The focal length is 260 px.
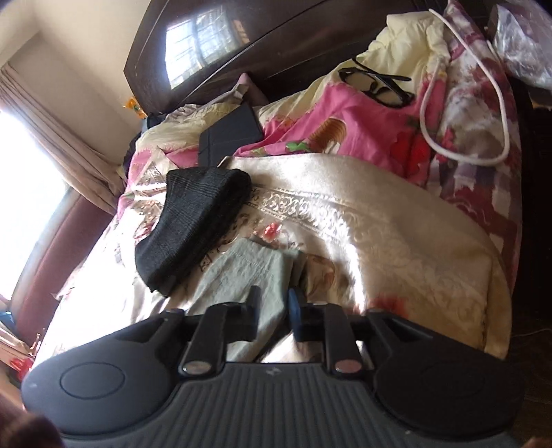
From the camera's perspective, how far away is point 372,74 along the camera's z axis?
24.7cm

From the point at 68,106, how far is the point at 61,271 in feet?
4.972

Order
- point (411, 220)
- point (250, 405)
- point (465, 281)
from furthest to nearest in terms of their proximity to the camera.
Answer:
point (411, 220) → point (465, 281) → point (250, 405)

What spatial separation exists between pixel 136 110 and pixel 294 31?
1490 millimetres

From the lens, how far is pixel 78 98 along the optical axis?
163.3 cm

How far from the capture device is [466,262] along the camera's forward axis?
12.4cm

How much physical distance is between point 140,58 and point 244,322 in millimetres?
1339

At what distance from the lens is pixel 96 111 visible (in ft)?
5.896

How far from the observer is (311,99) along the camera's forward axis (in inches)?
15.41

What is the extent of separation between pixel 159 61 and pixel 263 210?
997mm

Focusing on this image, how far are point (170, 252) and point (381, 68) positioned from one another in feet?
1.316

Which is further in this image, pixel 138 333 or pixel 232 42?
pixel 232 42

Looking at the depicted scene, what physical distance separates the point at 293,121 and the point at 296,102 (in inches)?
2.70

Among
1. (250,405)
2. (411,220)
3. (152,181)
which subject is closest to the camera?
(250,405)

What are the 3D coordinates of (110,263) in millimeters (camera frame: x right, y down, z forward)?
(-501, 92, 678)

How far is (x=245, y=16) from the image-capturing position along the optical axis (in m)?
0.469

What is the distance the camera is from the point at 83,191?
1776mm

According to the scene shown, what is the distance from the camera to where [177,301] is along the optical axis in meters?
0.333

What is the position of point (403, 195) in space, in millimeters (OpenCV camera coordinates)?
(93, -27, 163)

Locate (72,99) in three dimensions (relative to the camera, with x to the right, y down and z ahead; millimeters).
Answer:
(-1859, -1260, 1598)

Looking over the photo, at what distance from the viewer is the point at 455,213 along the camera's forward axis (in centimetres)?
14.2

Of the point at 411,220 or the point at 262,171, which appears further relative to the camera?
the point at 262,171
